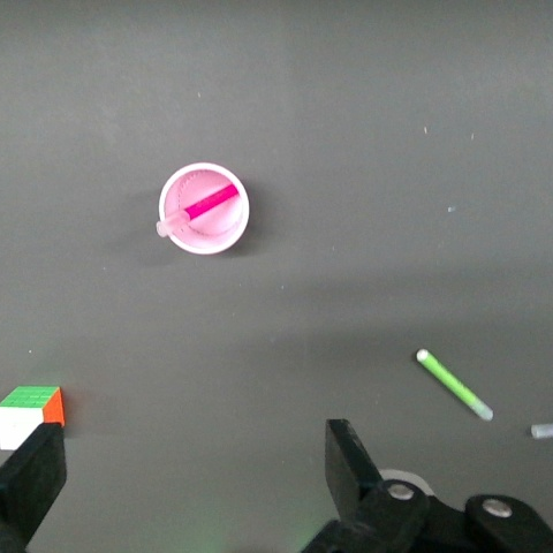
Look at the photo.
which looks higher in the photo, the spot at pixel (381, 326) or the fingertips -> The spot at pixel (381, 326) is higher in the photo.
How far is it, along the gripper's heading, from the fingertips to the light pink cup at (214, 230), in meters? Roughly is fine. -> Around 0.39 meters to go.
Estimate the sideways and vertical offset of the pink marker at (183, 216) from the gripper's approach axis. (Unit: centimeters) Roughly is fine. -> Move 3 centimeters to the left and 10 centimeters up.
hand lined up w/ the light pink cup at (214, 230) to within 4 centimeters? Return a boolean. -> False
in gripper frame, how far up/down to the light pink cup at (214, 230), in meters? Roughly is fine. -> Go 0.09 meters up.
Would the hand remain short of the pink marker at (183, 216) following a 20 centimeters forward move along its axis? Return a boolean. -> True
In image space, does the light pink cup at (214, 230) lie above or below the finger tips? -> The light pink cup at (214, 230) appears above the finger tips in the image.
